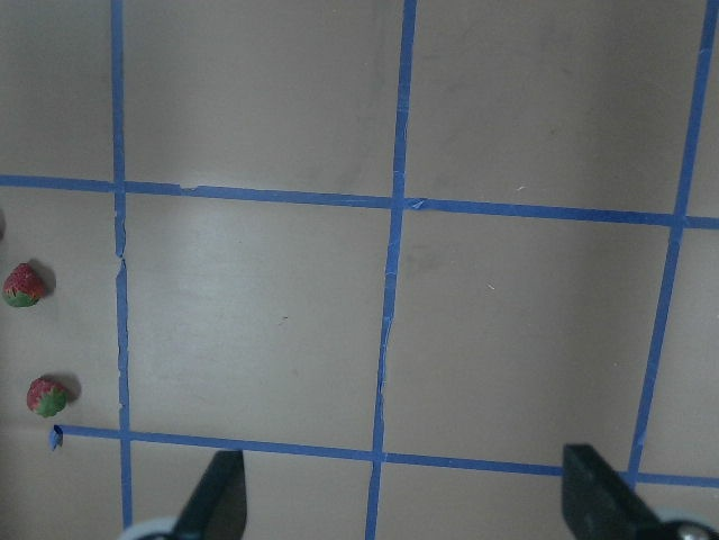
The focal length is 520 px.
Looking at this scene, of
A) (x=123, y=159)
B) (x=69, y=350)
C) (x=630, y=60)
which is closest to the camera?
(x=630, y=60)

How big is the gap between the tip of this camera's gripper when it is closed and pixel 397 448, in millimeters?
349

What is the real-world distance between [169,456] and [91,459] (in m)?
0.079

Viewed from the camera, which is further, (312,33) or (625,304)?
(625,304)

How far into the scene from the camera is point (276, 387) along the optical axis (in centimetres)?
48.6

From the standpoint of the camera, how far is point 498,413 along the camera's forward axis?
48.0 centimetres

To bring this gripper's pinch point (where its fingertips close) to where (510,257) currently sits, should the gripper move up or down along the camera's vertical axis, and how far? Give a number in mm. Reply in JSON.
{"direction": "up", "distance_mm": 70}

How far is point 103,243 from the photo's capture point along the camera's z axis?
468 millimetres

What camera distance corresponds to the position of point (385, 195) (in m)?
0.446

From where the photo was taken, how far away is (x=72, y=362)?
49.3cm

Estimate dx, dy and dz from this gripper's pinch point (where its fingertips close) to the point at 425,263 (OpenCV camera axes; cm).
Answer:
(4.4, -6.5, 29.6)

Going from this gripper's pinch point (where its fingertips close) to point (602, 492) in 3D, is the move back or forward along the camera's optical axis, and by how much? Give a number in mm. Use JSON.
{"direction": "back", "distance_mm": 40}

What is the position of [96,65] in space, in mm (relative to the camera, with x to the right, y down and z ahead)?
(-223, -173, 438)

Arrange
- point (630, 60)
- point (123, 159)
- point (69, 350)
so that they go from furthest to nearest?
point (69, 350) > point (123, 159) > point (630, 60)

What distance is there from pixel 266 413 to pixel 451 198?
0.260 metres

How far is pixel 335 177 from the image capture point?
17.55 inches

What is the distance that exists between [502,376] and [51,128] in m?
0.453

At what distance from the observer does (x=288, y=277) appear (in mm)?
465

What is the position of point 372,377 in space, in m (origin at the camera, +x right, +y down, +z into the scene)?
(0.010, 0.097, 0.479)

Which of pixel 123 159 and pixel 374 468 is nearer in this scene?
pixel 123 159

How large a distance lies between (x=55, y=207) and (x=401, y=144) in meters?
0.311

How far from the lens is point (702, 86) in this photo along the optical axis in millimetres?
415

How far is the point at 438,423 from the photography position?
485mm

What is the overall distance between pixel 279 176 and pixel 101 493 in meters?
0.364

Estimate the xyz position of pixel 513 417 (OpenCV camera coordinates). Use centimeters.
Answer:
(14.0, 13.4, 47.9)

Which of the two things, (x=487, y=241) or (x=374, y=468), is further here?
(x=374, y=468)

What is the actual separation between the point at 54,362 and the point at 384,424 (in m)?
0.318
